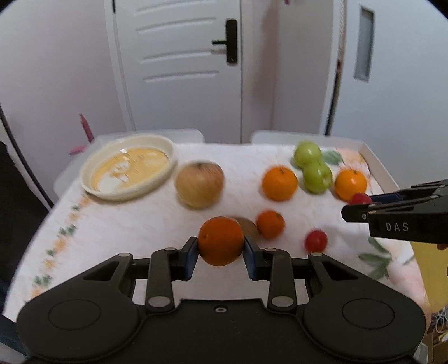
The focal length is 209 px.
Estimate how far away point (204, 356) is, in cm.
3.9
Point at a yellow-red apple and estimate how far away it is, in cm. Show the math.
Location: (199, 185)
Endpoints: (174, 185), (224, 185)
Size in pixels = 224 - 174 = 50 px
Actual size: about 6.7 cm
Depth = focal length * actual size / size in pixels = 209 * 6.7 / 50 = 28.0 cm
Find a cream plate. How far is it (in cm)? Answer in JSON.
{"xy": [90, 182], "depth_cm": 34.7}
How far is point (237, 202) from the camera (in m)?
0.32
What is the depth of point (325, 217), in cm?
28.9
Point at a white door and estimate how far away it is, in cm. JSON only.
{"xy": [179, 64], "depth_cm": 106.1}
